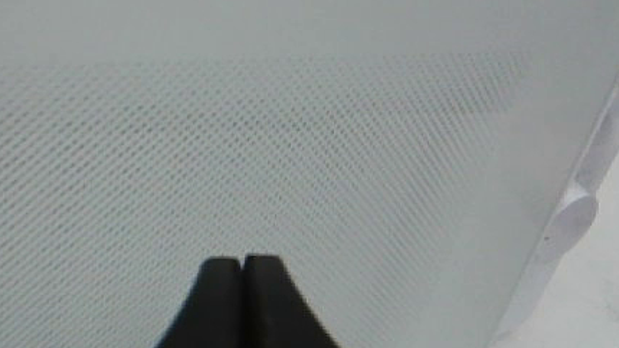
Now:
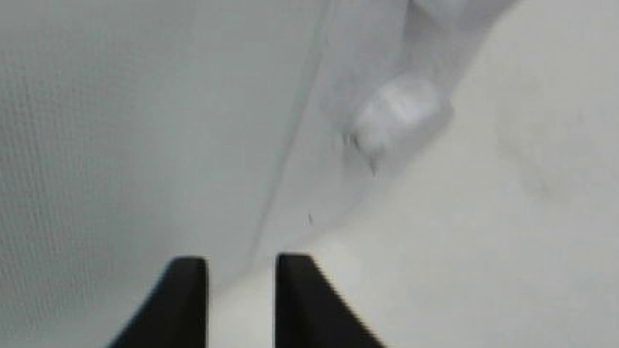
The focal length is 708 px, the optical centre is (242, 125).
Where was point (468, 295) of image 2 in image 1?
out of view
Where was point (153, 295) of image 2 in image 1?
on the gripper
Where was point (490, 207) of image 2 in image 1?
[599, 309]
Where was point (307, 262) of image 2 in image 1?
on the gripper
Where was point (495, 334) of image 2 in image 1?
out of view
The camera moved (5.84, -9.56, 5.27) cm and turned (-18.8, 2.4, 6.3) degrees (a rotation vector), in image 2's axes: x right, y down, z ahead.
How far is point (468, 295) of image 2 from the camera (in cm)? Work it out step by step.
Same point in image 1: out of view, so can't triangulate
Depth by eye: about 32.8 cm
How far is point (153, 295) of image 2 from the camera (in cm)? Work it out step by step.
Same point in image 1: it moves with the camera, so can't triangulate
Depth by eye: about 9.9 cm
